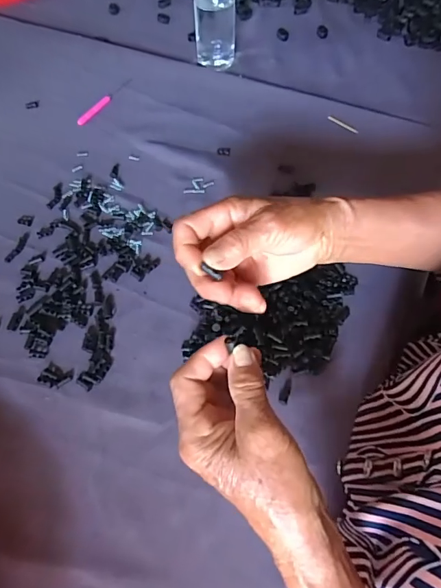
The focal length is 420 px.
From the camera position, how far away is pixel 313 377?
1.327 feet

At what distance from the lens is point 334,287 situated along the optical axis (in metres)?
0.438

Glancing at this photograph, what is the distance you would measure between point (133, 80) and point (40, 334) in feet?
1.345

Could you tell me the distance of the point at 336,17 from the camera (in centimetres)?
70.6

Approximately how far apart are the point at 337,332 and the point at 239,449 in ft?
0.682

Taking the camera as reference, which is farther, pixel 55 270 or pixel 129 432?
pixel 55 270

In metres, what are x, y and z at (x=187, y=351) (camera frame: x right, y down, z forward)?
(-0.032, 0.055, 0.407)

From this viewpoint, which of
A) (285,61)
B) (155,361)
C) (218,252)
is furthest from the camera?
(285,61)

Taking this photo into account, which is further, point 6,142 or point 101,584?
point 6,142

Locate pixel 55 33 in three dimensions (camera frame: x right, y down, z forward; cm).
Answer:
(-28.2, -44.6, 66.4)

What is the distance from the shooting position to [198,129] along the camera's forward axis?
1.801 ft

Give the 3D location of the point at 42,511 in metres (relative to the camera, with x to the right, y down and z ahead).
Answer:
(-0.148, 0.180, 0.354)

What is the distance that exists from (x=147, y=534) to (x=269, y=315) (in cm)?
21.2

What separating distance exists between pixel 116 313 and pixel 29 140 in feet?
0.987

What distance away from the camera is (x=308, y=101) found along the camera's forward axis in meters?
0.585

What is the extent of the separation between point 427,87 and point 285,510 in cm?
62.2

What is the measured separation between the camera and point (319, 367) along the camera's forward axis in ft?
1.340

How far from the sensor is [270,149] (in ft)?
1.789

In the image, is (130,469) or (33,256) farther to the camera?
(33,256)

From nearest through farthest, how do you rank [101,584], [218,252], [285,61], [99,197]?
[218,252], [101,584], [99,197], [285,61]

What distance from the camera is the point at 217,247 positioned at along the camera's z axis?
0.953 ft

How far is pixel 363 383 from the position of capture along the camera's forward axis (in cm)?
40.8

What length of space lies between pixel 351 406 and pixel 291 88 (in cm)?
44.9
